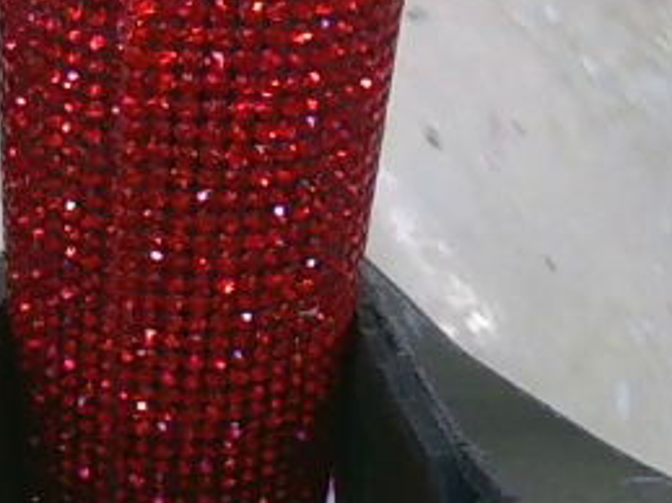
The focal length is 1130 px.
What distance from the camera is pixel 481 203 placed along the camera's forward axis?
29.0cm

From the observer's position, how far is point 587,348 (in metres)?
0.30

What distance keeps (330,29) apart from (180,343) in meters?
0.03

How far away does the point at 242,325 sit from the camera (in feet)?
0.33

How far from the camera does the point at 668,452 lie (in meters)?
0.30

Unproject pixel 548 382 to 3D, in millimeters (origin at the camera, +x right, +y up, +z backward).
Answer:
(52, -32, -296)

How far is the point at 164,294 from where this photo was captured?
0.10 meters

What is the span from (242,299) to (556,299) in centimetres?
20.4

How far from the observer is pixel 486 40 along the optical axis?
0.939 ft

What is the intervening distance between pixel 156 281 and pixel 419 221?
19.4 centimetres

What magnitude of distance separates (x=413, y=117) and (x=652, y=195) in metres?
0.06

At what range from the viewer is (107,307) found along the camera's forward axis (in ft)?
0.32

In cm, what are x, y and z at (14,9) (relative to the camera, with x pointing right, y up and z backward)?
(-2.7, 2.0, -9.1)

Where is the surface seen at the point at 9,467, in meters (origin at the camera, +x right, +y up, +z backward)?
(-0.033, -0.022, -0.113)

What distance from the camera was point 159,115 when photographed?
0.295 feet

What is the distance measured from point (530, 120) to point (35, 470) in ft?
0.66

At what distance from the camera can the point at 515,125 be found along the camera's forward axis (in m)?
0.29
